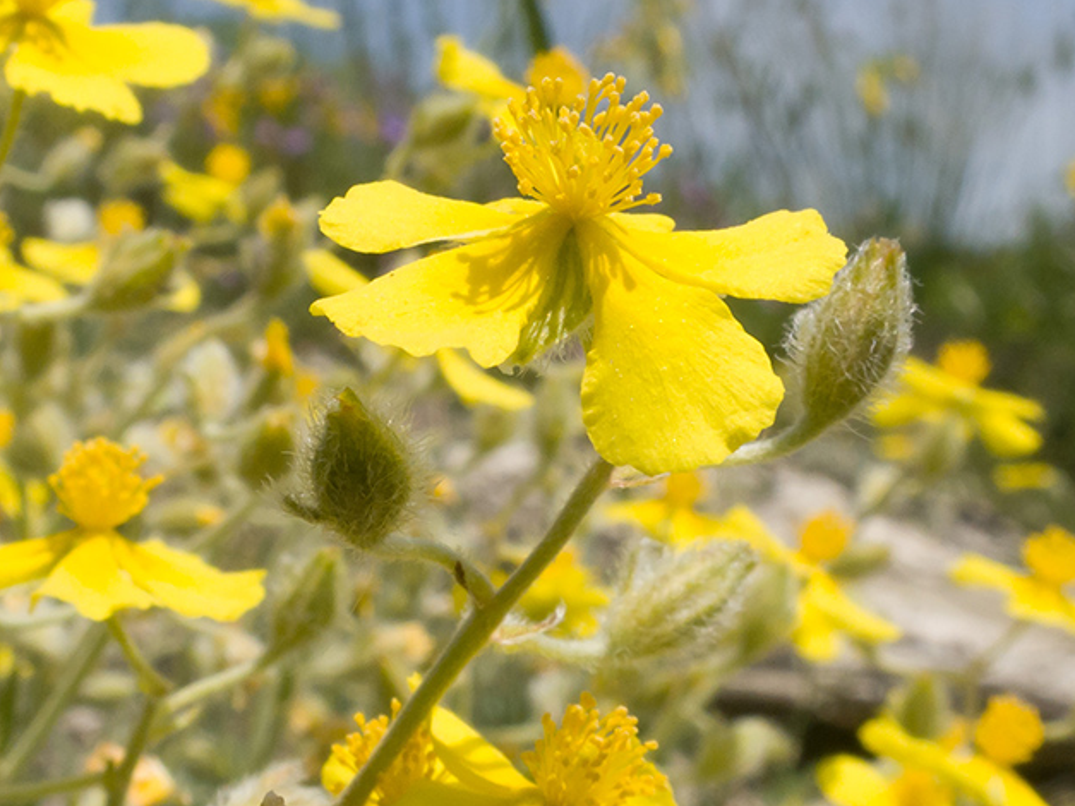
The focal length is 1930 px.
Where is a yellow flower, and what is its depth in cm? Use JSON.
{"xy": [595, 276], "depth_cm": 8.3}
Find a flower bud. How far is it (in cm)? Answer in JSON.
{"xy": [849, 335], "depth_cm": 7.9}
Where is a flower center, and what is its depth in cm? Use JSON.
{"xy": [582, 146], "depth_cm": 8.4}
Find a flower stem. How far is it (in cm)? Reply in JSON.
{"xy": [474, 637], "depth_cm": 7.4}
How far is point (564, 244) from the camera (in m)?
0.085
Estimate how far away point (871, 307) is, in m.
0.079
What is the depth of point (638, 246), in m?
0.084
